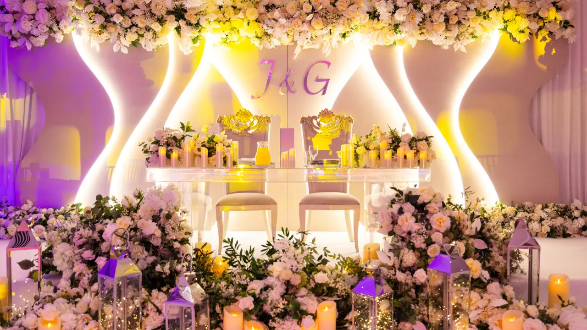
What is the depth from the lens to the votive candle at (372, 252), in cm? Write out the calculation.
Edge pixels: (379, 244), (363, 262)
Physical size across the view ≈ 13.2 cm
Size in the image = √((379 − 363)² + (262 − 244)²) = 24 px
Focal length ≈ 450 px
Depth = focal length × physical size / size in the image = 450 × 13.2 / 24 = 247.5 cm
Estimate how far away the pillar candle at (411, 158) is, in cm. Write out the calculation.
Edge pixels: (409, 150), (411, 167)
Physical size across the view ≈ 11.8 cm
Size in the image = √((411 − 409)² + (167 − 150)²) = 17 px
Depth = focal length × physical size / size in the image = 450 × 11.8 / 17 = 312.4 cm
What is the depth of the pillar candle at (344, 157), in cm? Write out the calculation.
Edge pixels: (344, 144), (343, 167)
Physical size across the view ≈ 15.9 cm
Size in the image = √((344 − 343)² + (167 − 144)²) = 23 px
Depth = focal length × physical size / size in the image = 450 × 15.9 / 23 = 311.1 cm
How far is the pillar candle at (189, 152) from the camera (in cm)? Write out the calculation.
Edge pixels: (188, 140), (189, 167)
Physical size across the view ≈ 17.4 cm
Size in the image = √((189 − 188)² + (167 − 140)²) = 27 px
Depth = focal length × physical size / size in the image = 450 × 17.4 / 27 = 290.0 cm
